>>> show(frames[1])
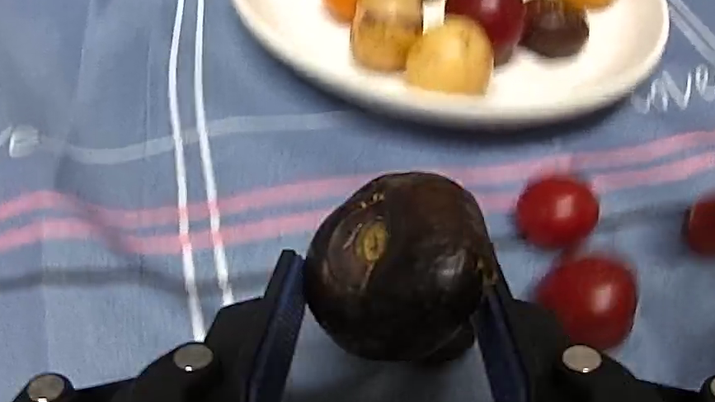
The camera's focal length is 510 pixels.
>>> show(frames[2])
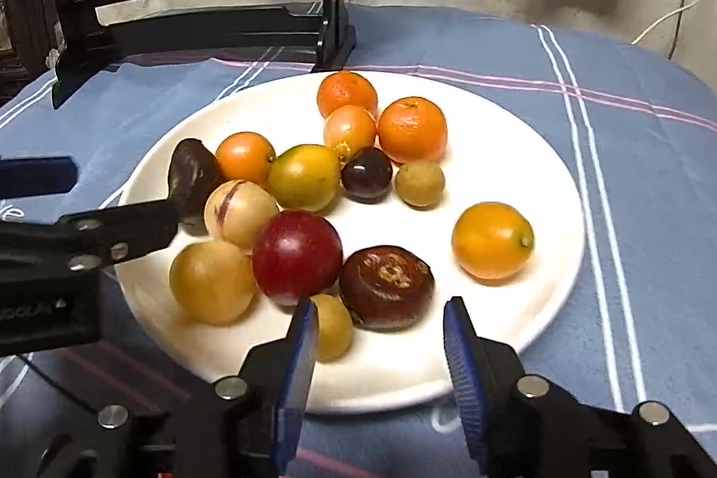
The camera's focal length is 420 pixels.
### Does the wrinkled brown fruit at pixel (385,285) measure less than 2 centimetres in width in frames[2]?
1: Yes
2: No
2

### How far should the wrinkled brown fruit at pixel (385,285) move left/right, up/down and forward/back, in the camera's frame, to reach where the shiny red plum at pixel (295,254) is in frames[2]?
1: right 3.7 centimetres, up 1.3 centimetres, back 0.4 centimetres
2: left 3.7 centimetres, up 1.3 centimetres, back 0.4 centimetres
2

